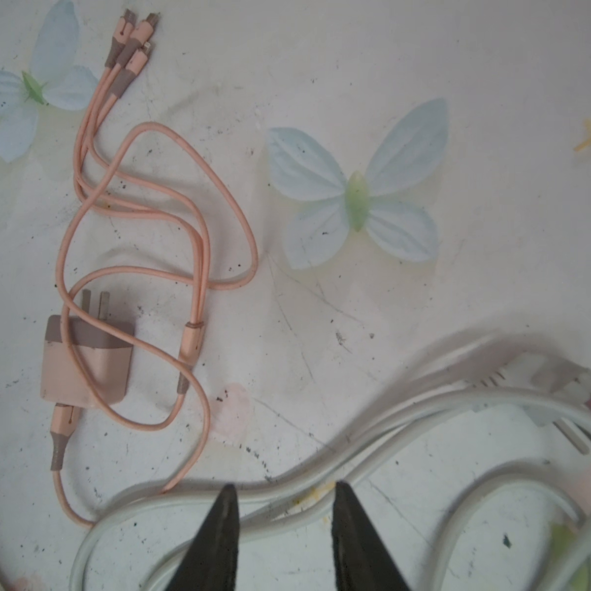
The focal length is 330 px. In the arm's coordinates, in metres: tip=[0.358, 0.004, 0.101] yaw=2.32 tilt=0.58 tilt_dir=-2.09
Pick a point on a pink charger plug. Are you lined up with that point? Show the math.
Pink charger plug: pixel (88, 358)
Where the gripper would land: (313, 422)
Gap right in the picture ≈ -0.121 m
Gap up in the picture ≈ 0.035 m
Picture right, in the arm's axes = (cos(yaw), sin(yaw)) = (cos(2.32), sin(2.32)) = (-0.681, 0.732)
Picture up, in the arm's axes = (-sin(yaw), cos(yaw)) = (-0.732, -0.681)
Move = gap right · picture right + gap up · picture up = -0.121 · (-0.681, 0.732) + 0.035 · (-0.732, -0.681) = (0.057, -0.112) m
Goal = tip + move = (0.358, 0.004) + (0.057, -0.112) = (0.415, -0.108) m
Length of the move = √(0.057² + (-0.112)²) = 0.126 m
Lined up (within 0.02 m)? 0.126 ≥ 0.02, so no
